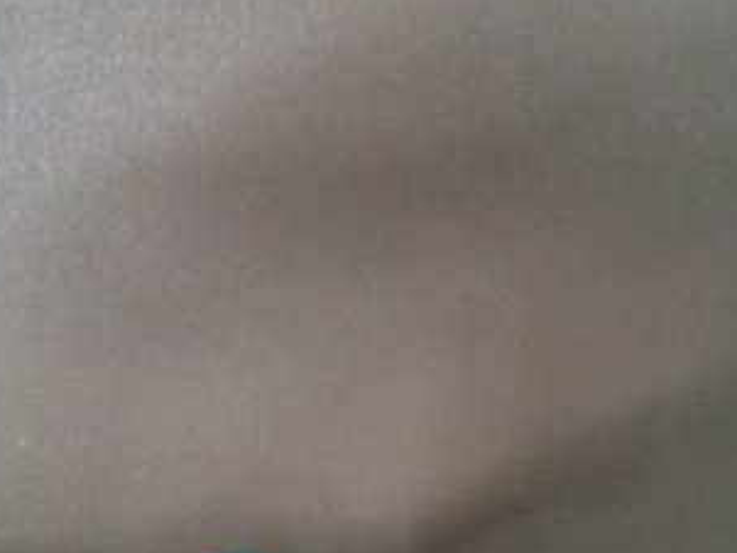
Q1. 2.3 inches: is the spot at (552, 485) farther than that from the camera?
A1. yes

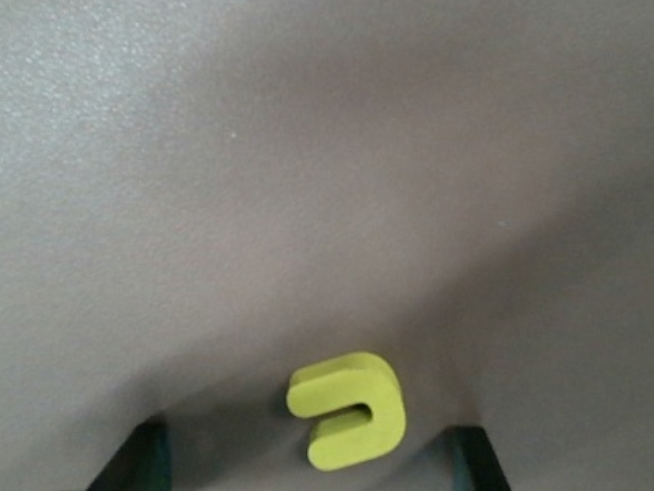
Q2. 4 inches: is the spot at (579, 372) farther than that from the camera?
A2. yes

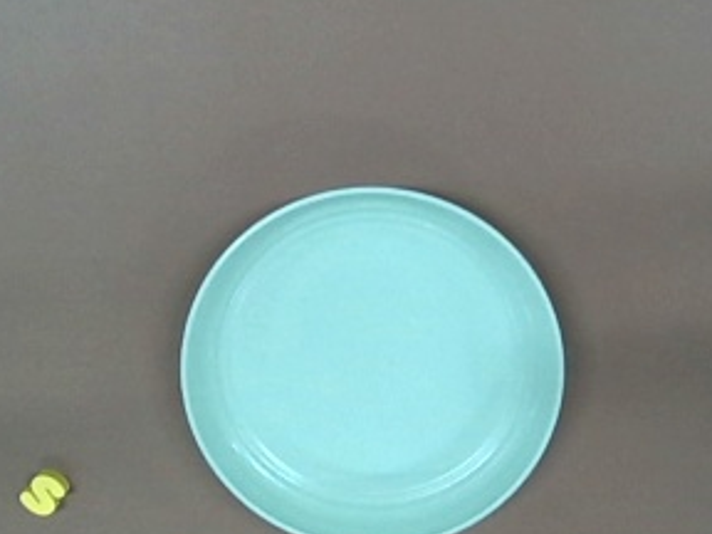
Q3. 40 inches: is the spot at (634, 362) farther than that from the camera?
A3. no

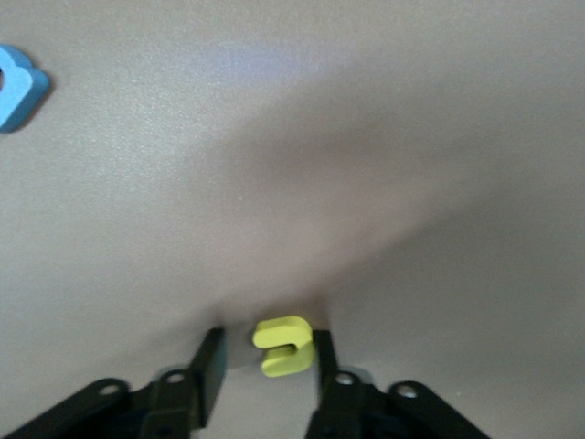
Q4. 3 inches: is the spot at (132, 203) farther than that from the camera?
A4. yes

